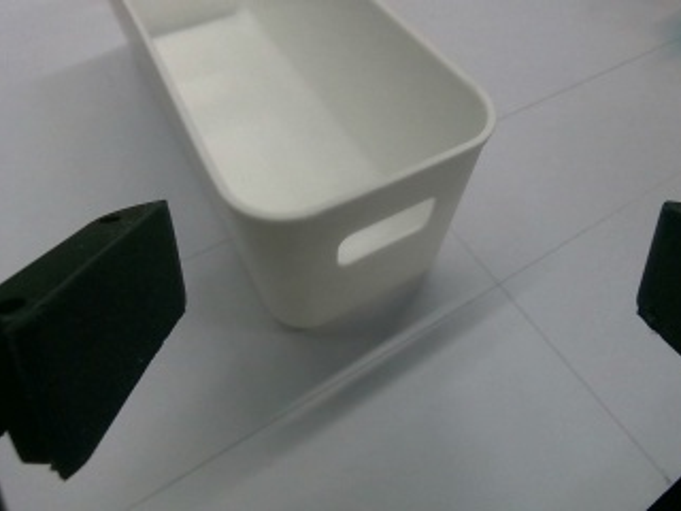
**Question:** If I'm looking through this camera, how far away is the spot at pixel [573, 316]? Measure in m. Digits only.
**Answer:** 0.215

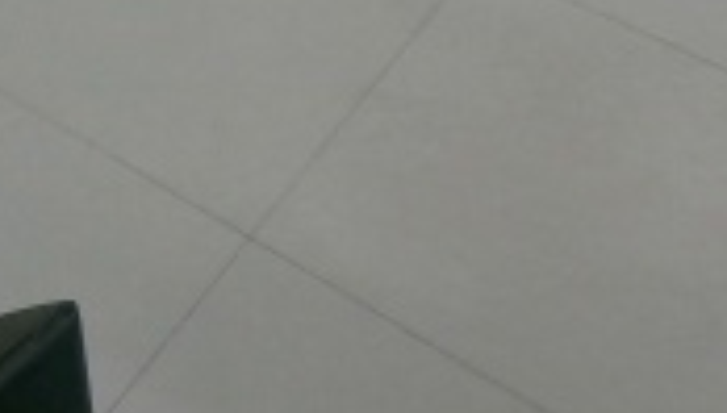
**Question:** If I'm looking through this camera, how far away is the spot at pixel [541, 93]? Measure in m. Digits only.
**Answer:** 0.211

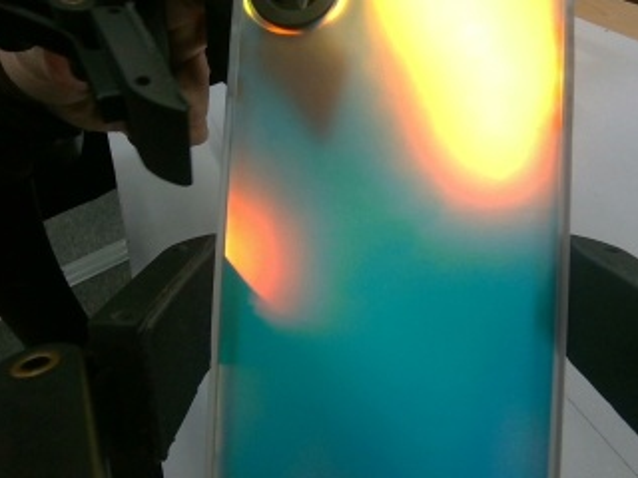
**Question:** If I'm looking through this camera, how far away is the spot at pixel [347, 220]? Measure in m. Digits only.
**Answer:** 0.081

